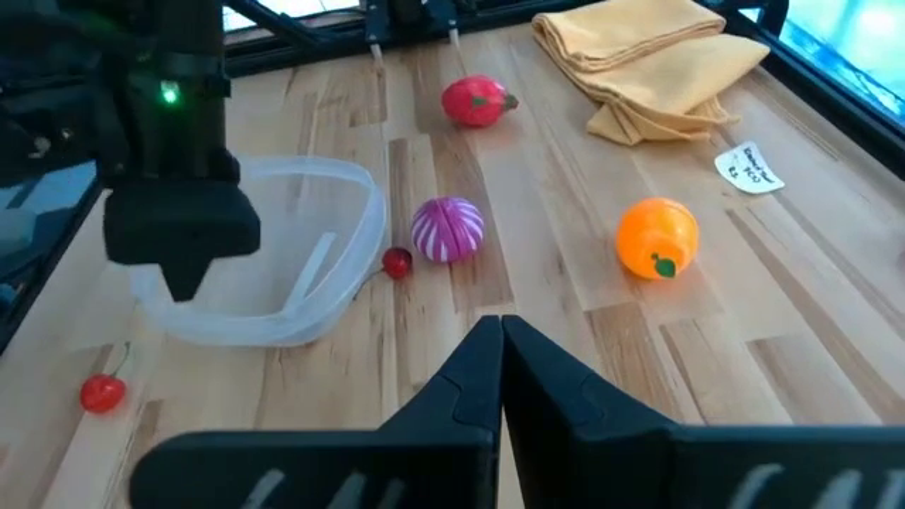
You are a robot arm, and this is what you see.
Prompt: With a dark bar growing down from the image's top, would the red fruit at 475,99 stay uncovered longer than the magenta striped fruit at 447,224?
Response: no

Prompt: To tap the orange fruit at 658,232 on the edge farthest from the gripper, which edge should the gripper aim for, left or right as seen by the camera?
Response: right

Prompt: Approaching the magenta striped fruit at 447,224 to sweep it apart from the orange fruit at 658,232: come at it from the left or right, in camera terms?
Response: right

